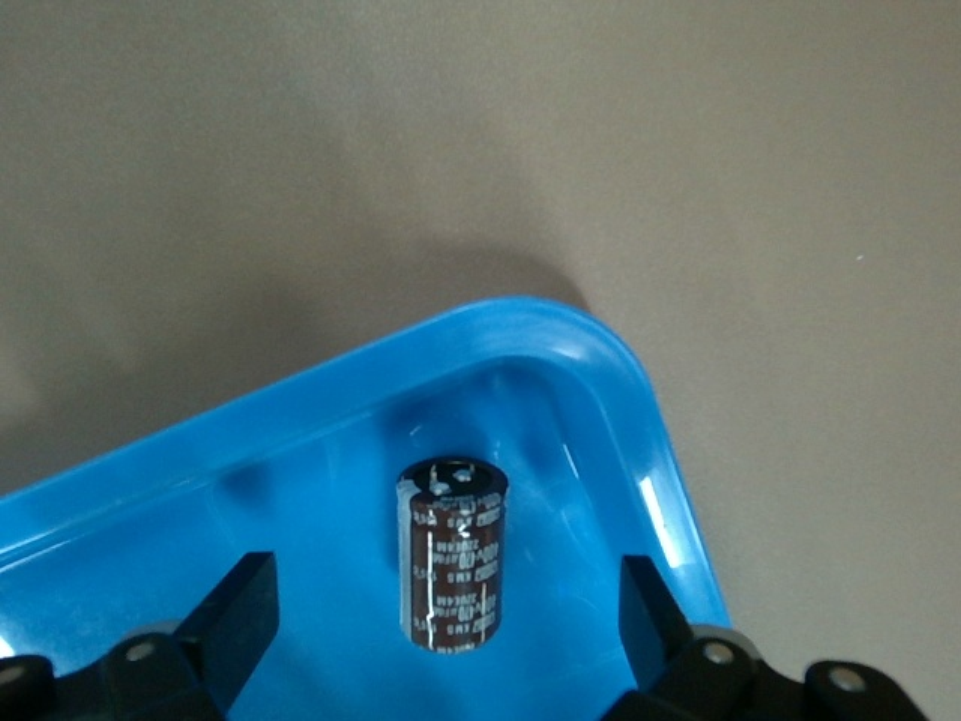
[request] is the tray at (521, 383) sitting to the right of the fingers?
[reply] yes
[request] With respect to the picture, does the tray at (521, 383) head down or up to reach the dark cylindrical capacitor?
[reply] down
